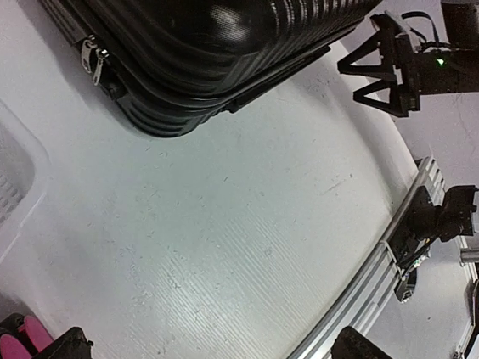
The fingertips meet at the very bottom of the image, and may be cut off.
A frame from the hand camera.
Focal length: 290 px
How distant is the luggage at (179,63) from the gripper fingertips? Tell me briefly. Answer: Roughly 17.9cm.
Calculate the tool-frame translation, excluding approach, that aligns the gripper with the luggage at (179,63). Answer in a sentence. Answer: It's 2.4cm to the left and 9.3cm up in the gripper's frame.
